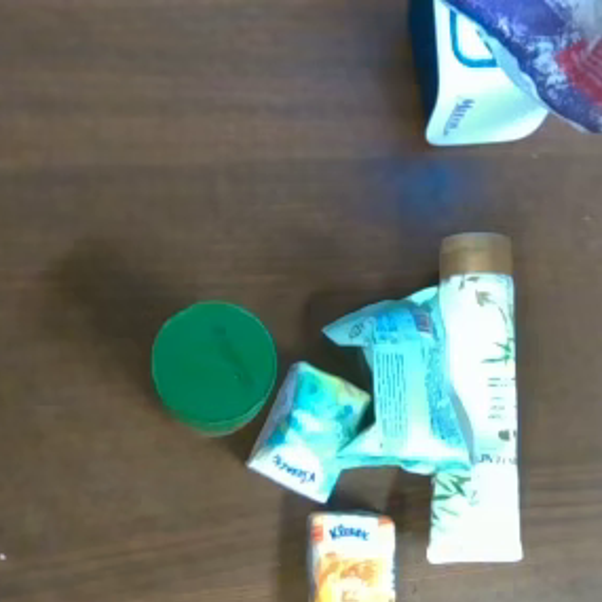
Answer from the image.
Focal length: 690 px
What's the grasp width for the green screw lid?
63 millimeters
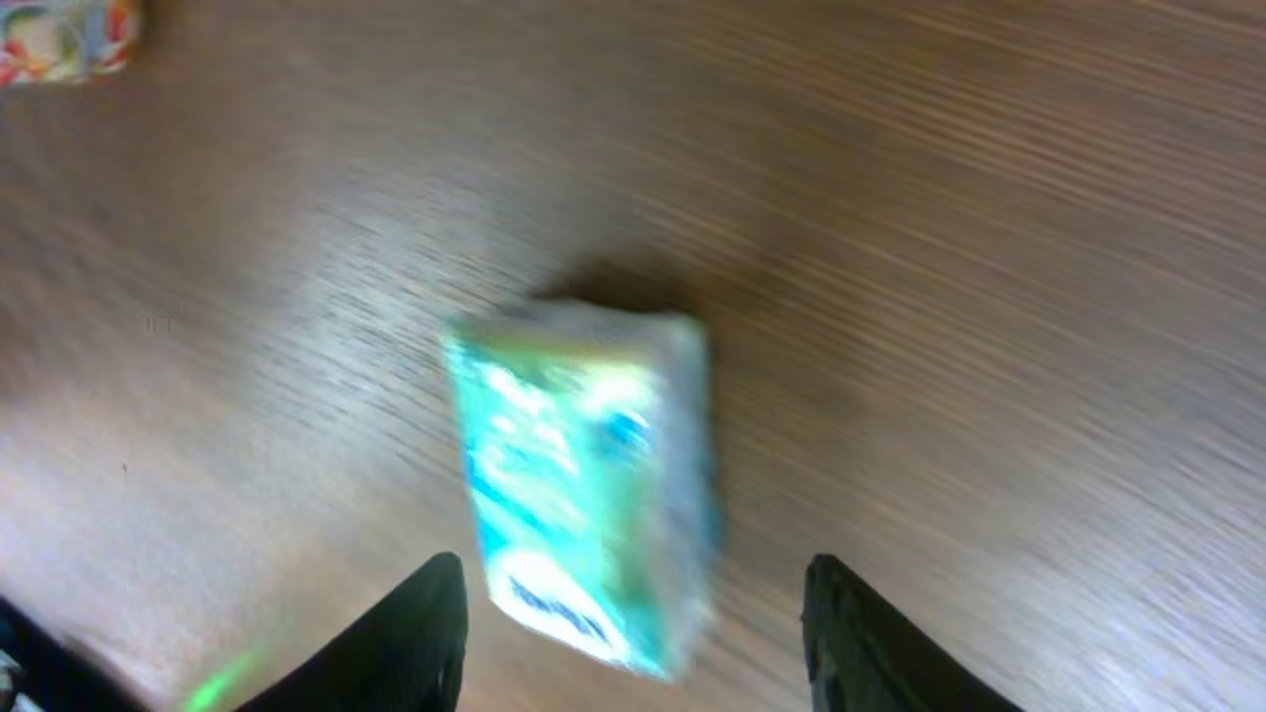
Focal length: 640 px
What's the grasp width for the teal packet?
51 millimeters
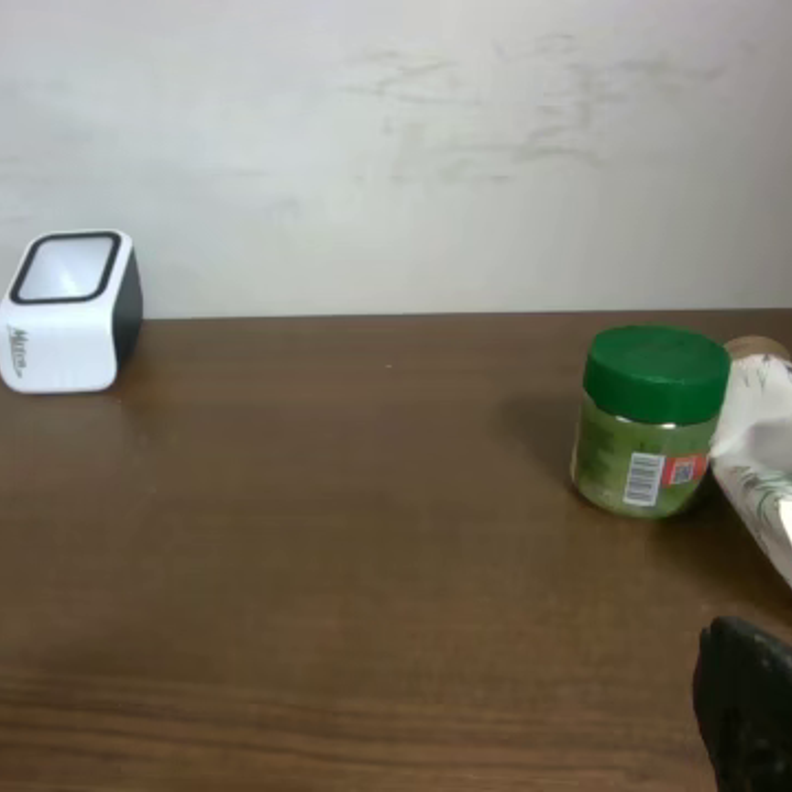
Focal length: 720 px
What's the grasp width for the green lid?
61 millimeters
